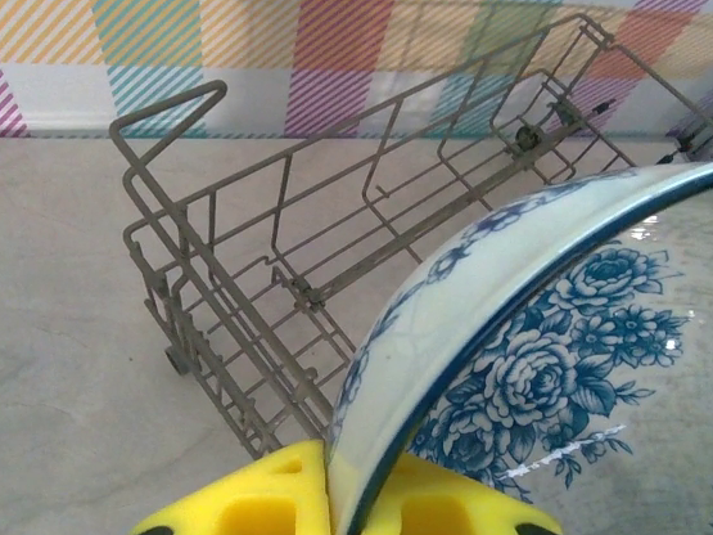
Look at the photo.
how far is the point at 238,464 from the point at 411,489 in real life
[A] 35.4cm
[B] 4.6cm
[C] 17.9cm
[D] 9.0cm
A
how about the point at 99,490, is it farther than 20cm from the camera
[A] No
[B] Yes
B
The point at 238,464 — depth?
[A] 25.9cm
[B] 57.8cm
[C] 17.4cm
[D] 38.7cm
D
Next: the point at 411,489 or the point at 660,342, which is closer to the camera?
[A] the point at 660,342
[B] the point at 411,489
B
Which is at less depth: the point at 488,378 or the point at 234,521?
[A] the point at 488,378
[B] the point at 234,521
B
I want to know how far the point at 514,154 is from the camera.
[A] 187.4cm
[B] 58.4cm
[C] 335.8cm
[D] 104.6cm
B
